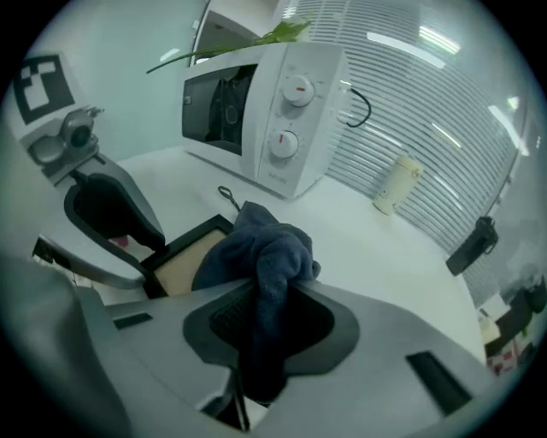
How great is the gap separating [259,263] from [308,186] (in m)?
0.215

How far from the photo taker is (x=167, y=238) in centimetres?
12.9

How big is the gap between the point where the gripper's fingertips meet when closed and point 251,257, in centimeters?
2.2

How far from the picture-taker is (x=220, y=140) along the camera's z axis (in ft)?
0.790

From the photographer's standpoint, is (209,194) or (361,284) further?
(209,194)

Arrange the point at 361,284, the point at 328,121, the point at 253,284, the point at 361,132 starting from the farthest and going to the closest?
1. the point at 361,132
2. the point at 328,121
3. the point at 361,284
4. the point at 253,284

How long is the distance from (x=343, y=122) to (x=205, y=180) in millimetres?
385

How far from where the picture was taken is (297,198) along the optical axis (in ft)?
0.865

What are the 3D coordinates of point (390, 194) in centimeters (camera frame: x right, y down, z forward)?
(33.0, -6.4, 29.3)

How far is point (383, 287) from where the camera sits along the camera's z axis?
137mm

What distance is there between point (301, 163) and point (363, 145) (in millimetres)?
330

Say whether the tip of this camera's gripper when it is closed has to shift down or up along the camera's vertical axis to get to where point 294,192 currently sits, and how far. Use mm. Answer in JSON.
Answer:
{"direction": "up", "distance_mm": 94}

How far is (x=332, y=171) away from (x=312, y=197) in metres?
0.216

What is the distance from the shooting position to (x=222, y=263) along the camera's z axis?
4.56 inches

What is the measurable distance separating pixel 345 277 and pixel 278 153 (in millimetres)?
191

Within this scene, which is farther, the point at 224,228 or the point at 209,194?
the point at 209,194

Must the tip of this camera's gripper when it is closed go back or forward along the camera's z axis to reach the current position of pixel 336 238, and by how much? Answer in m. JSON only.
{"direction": "forward", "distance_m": 0.091}

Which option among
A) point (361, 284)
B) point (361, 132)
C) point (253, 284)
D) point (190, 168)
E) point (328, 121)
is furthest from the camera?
point (361, 132)

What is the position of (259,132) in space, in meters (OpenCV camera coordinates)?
(-0.023, -0.131, 0.178)

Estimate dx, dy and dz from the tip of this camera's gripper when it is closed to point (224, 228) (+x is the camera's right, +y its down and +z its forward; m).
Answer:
(-0.053, -0.039, 0.041)

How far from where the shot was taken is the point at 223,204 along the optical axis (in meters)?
0.199

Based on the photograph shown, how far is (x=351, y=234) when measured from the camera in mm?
213

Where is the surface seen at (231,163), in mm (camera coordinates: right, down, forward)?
(-91, -112, 253)

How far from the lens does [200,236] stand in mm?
134

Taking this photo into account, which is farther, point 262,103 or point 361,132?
point 361,132

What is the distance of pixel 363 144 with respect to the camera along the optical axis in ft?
1.095

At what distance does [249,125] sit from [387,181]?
395mm
